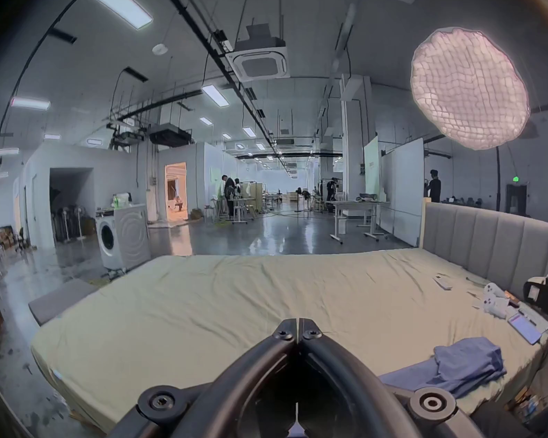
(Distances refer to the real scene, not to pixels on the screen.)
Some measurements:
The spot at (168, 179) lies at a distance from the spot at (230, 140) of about 2.98 metres.
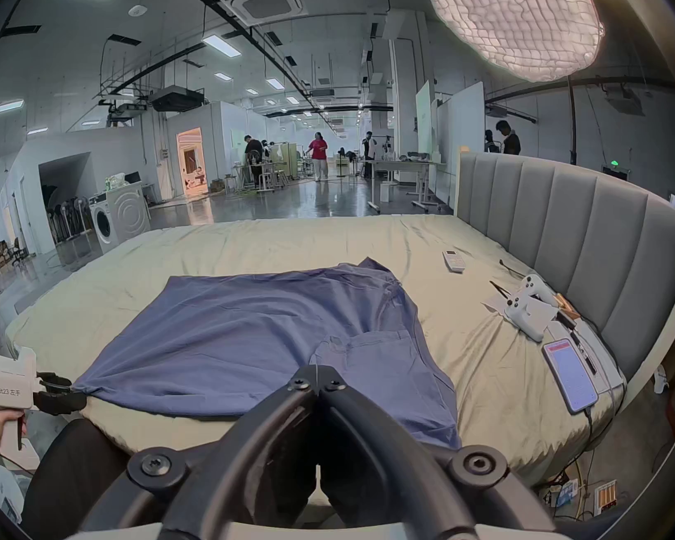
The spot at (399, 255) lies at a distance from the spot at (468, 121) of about 2.85 metres.
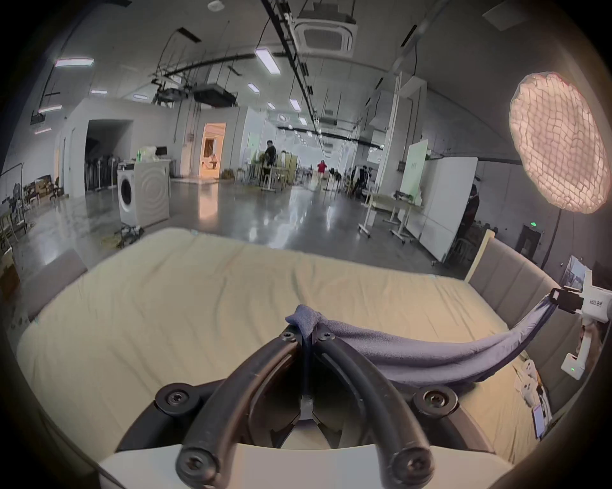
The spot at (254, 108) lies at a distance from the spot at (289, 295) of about 7.95 metres.
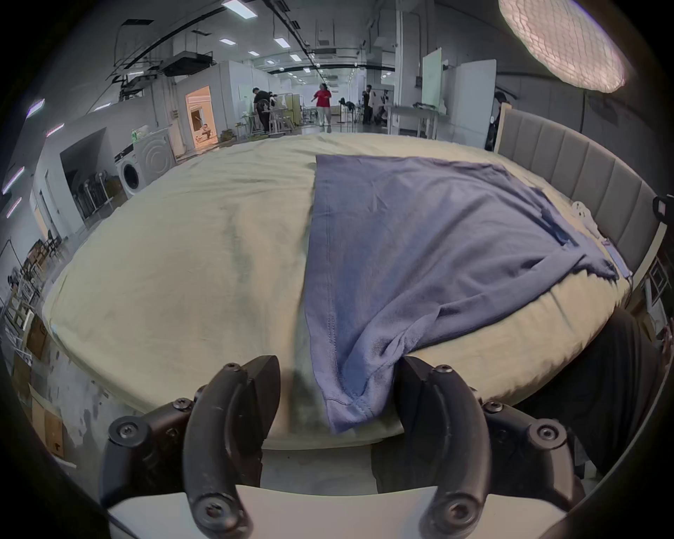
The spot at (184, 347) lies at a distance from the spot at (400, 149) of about 0.71 metres.
